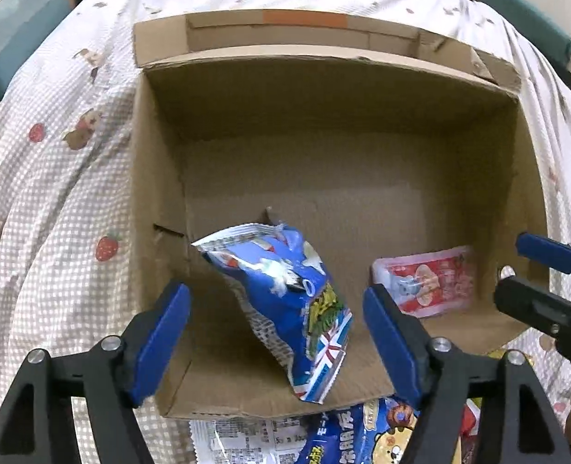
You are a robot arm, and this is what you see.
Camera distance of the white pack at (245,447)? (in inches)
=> 5.3 inches
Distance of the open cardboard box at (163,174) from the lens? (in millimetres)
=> 158 millimetres
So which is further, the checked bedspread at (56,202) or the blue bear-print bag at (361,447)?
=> The checked bedspread
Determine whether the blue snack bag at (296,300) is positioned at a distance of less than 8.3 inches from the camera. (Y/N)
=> Y
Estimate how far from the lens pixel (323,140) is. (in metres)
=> 0.234 metres
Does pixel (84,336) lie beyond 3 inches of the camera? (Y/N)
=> Y
